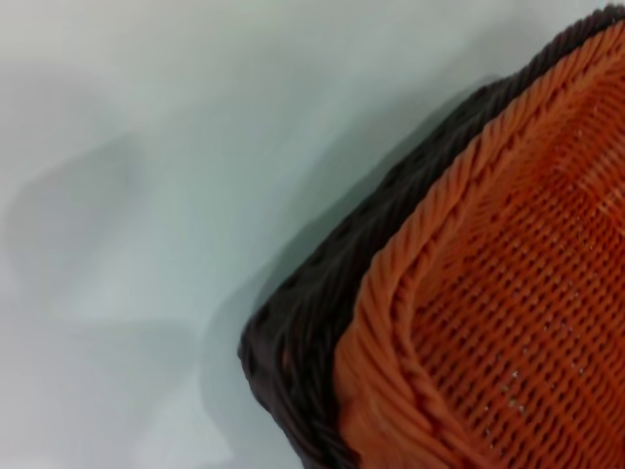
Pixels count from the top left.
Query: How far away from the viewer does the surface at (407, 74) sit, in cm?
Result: 32.1
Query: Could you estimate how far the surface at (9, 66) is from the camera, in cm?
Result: 21.4
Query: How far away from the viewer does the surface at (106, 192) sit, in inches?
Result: 9.3
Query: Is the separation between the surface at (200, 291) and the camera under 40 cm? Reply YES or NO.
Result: YES
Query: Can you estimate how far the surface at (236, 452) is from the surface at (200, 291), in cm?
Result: 7.9
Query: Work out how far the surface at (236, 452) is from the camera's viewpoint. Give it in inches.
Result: 10.9
